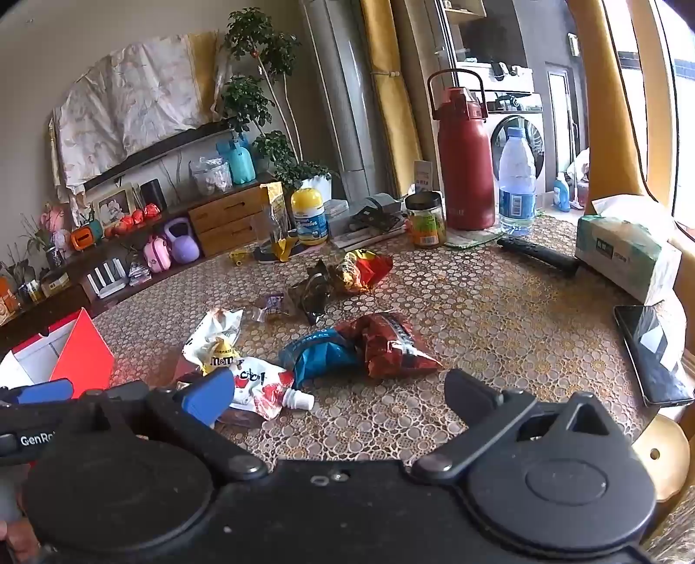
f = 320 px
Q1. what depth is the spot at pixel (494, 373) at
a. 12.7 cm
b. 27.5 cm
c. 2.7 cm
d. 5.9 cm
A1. b

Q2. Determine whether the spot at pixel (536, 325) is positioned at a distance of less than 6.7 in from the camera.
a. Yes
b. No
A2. b

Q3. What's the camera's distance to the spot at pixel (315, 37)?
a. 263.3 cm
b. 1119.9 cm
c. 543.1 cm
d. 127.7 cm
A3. d

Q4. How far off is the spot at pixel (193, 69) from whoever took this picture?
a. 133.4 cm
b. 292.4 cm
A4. a

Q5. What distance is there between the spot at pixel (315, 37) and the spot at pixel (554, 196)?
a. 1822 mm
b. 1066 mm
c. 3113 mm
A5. a

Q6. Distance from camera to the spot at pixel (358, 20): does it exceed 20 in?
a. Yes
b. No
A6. a

